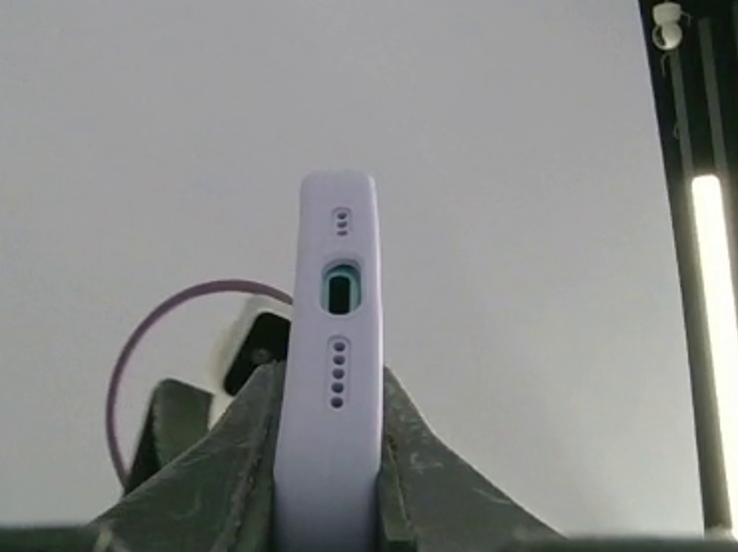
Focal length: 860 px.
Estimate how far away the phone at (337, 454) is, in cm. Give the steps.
Real span: about 1.2 cm
Endpoints: (276, 452), (380, 456)
Apparent span = sqrt((380 - 276)^2 + (456 - 452)^2) = 104 px
Distance from the camera = focal length * real span / apparent span = 860 * 1.2 / 104 = 9.9 cm
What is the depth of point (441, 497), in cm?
8.5
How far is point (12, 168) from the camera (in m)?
0.799
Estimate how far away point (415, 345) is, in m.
0.887
